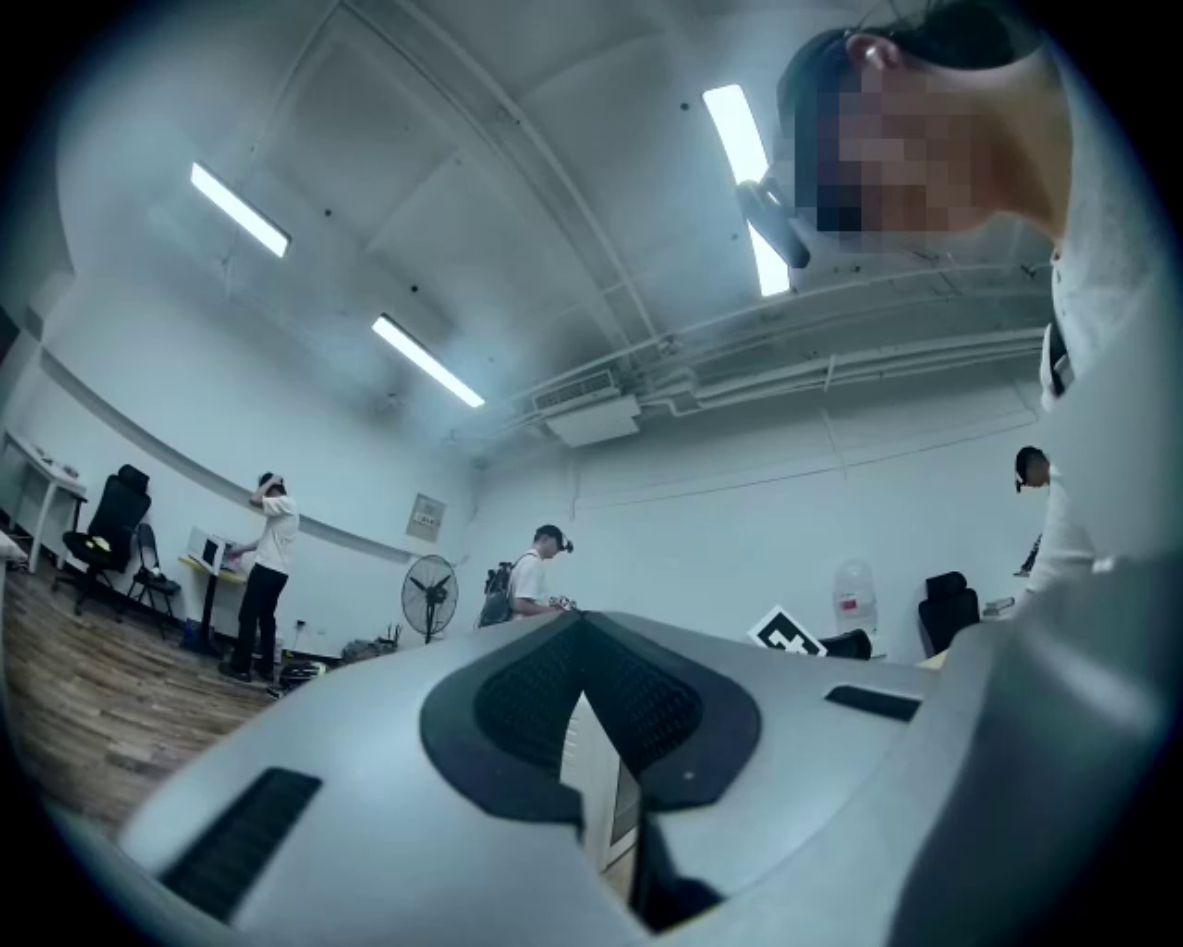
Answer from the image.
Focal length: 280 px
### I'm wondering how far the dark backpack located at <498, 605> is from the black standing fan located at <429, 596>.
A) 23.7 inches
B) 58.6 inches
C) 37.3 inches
B

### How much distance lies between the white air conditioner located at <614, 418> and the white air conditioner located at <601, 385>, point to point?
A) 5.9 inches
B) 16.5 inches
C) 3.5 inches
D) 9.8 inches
B

